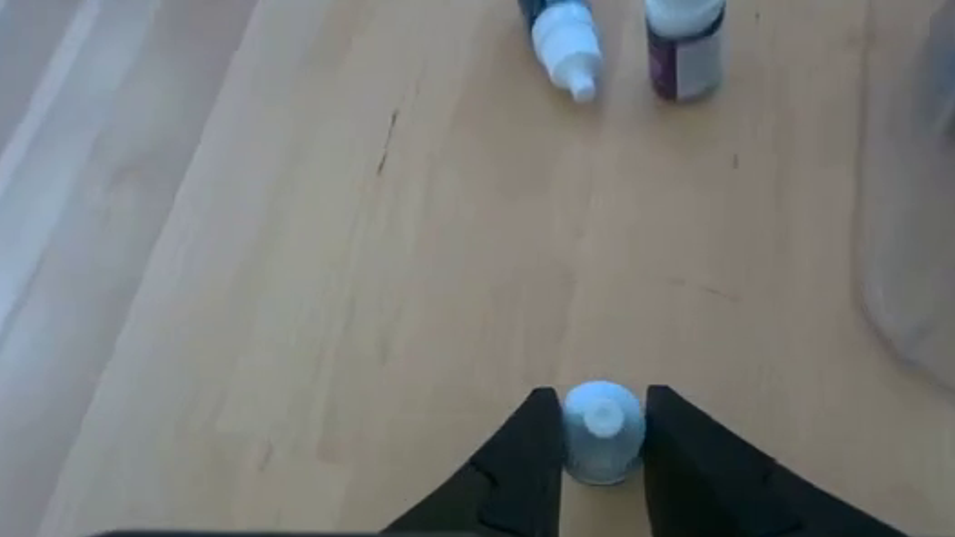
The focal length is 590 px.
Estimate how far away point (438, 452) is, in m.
0.146
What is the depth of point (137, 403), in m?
0.172
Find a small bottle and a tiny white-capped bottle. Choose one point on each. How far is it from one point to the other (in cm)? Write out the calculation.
Small bottle: at (678, 86), depth ≈ 15.5 cm
Tiny white-capped bottle: at (601, 405), depth ≈ 9.4 cm
Difference in the image plane ≈ 8.0 cm
Depth difference = 15.5 − 9.4 = 6.1 cm
Straight-line distance = √(difference in the image plane² + depth difference²) = √(8.0² + 6.1²) = 10.1 cm
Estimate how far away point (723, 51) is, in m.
0.164
